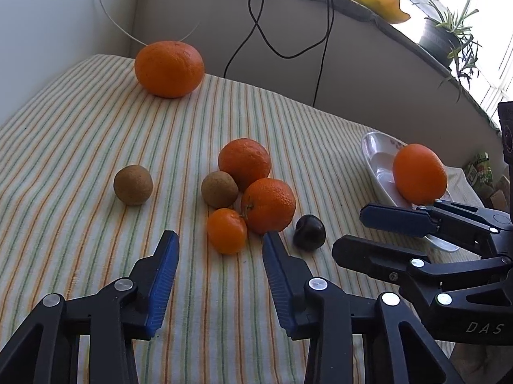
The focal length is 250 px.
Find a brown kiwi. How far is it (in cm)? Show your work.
Position in the image: (220, 189)
Edges: (202, 195), (236, 184)
Size in the image = √((236 − 202)² + (195 − 184)²) = 36 px
Real size ≈ 2.3 cm
Depth = focal length × real size / size in the image = 250 × 2.3 / 36 = 16.0 cm
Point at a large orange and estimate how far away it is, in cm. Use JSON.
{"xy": [169, 68], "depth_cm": 21.9}
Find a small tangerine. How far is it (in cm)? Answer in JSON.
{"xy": [227, 231], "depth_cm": 13.7}
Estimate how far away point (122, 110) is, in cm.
21.6
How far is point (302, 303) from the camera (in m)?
0.069
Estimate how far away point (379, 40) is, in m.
0.402
